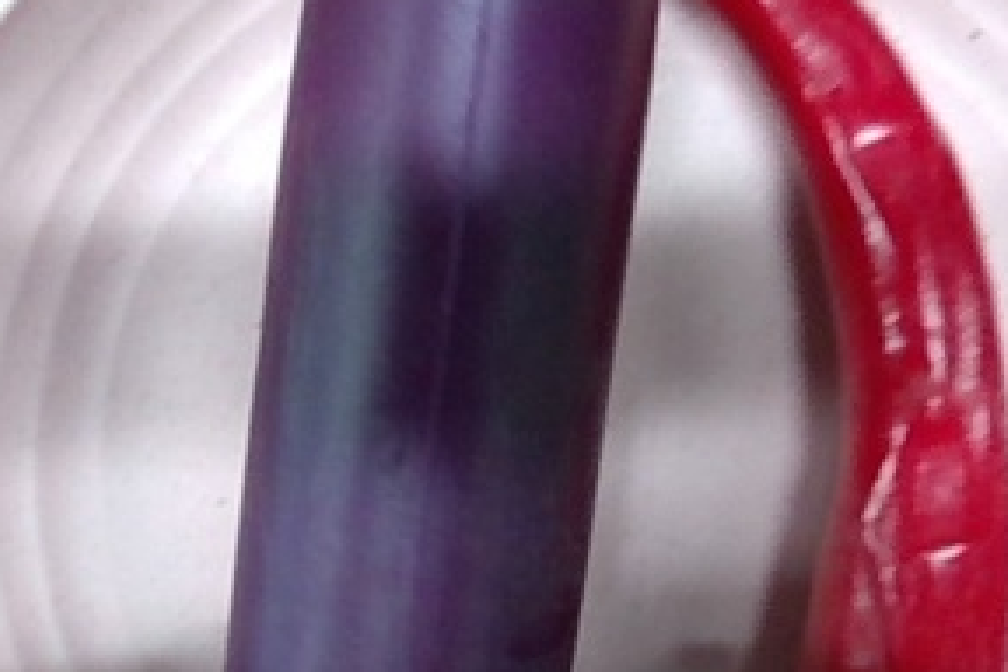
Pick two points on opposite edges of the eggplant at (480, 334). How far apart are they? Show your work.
Physical size ≈ 3.6 cm
Edge pixels: (268, 307), (612, 352)
Apparent size = √((612 - 268)² + (352 - 307)²) = 347 px
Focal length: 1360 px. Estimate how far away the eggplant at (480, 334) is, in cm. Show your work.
Depth = focal length × physical size / apparent size = 1360 × 3.6 / 347 = 14.1 cm
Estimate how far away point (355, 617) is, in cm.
13.4
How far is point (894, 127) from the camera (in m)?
0.166
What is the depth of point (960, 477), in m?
0.162
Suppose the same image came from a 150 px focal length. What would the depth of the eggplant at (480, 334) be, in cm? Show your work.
Depth = focal length × physical size / apparent size = 150 × 3.6 / 347 = 1.6 cm
